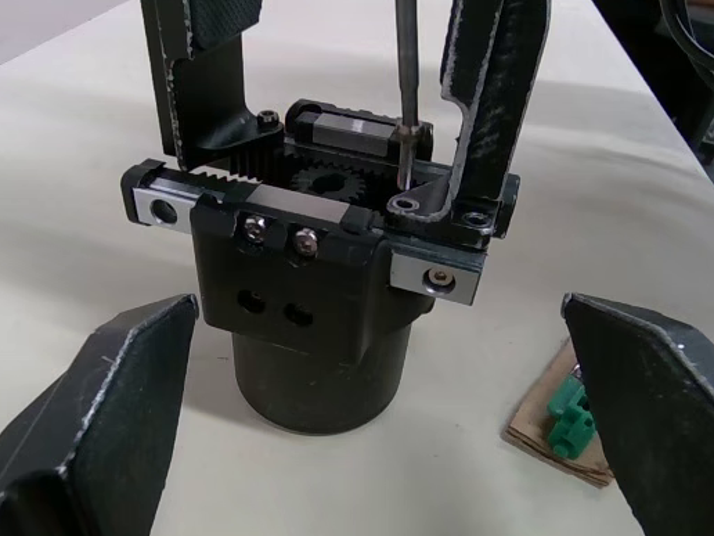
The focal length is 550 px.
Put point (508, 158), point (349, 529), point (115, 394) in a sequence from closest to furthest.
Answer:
point (115, 394), point (508, 158), point (349, 529)

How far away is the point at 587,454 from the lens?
13.9cm

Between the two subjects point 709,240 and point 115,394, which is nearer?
point 115,394

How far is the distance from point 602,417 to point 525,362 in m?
0.078

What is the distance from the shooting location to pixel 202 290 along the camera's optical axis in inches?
4.34

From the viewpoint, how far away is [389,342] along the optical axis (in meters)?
0.127

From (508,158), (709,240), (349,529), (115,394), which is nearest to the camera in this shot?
(115,394)

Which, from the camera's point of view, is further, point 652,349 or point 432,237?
point 432,237

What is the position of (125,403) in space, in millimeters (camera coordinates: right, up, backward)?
(-29, -17, -68)

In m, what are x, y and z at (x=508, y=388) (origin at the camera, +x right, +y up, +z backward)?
(0.044, -0.035, -0.158)

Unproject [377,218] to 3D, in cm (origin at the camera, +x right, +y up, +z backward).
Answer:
(0.4, 0.9, -10.4)

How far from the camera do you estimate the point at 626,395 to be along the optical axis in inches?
3.22

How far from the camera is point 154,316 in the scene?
0.269 feet

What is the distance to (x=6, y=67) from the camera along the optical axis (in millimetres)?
307

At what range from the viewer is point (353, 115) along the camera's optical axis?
137 mm

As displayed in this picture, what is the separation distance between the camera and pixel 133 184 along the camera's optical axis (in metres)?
0.115

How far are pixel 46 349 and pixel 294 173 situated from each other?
0.090 m

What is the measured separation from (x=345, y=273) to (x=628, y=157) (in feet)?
0.790

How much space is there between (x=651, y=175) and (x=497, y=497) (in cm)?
20.4

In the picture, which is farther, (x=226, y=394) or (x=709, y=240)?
(x=709, y=240)

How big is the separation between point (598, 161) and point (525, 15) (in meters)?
0.220

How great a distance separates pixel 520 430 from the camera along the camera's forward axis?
0.144 meters

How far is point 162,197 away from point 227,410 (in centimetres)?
6.1
